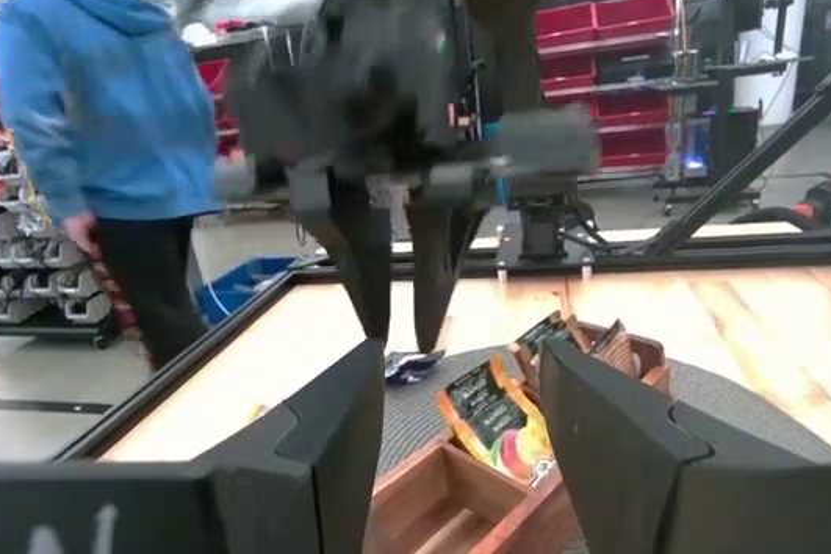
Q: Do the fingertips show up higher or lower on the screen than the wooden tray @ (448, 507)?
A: The fingertips are higher in the picture.
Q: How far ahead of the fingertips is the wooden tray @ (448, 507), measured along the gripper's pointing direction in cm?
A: Estimated 14.6 cm.
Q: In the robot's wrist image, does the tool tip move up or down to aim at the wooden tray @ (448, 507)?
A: In the picture, down.
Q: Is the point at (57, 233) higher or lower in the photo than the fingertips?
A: The point at (57, 233) is higher in the photo.
